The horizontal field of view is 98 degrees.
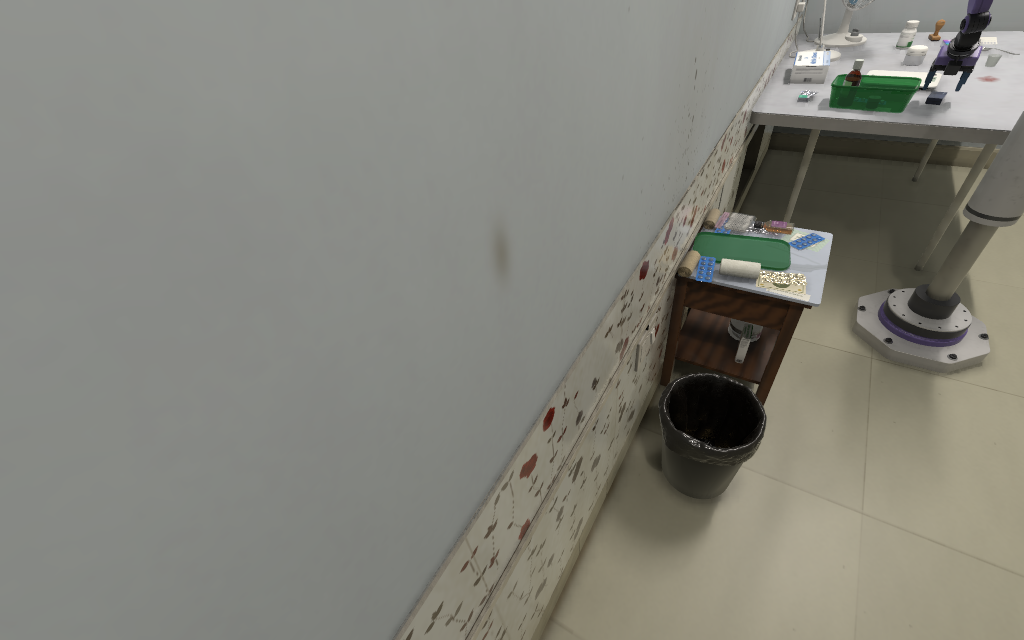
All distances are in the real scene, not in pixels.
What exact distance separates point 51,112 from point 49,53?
0.019 meters

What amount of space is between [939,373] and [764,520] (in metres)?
0.835

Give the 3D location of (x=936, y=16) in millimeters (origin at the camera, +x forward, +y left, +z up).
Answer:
(2091, -1977, 1414)

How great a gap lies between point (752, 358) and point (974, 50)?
1.090m

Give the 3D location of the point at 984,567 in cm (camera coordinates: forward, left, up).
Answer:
(103.1, -108.6, -56.9)

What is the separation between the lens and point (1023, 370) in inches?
55.30

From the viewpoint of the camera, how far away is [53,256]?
16.4 centimetres

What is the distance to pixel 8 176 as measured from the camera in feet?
0.490

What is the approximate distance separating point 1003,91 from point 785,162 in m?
1.151

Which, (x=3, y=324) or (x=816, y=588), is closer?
(x=3, y=324)

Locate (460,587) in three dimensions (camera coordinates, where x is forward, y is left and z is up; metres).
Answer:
(0.553, 0.063, -0.329)

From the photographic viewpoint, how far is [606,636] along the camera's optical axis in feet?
3.334

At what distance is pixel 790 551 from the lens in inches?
43.38

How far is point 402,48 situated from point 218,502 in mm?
282

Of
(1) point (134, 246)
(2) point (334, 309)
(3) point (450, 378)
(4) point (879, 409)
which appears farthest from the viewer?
(4) point (879, 409)

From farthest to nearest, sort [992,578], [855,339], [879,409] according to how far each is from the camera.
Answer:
[855,339]
[879,409]
[992,578]

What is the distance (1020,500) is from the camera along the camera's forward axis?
3.700 ft

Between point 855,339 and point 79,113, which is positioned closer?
point 79,113

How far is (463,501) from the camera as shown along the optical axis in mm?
511

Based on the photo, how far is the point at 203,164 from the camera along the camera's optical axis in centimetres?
19.7

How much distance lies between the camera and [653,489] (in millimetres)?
1257

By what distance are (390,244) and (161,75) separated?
0.147 m

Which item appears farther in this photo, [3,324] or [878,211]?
[878,211]
